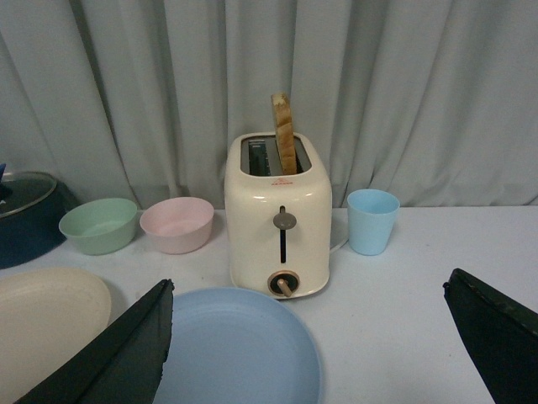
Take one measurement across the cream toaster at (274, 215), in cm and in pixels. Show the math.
Actual span ≈ 12.2 cm
Edges: (226, 215), (330, 215)
Span in pixels = 330 - 226 = 104 px
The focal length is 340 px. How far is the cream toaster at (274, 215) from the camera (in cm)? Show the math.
Depth = focal length · actual span / span in pixels = 340 · 12.2 / 104 = 39.9 cm
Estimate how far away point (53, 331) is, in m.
0.40
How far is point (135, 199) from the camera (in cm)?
61.4
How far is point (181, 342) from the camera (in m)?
0.38
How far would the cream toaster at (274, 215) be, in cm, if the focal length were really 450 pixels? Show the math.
Depth = focal length · actual span / span in pixels = 450 · 12.2 / 104 = 52.8 cm
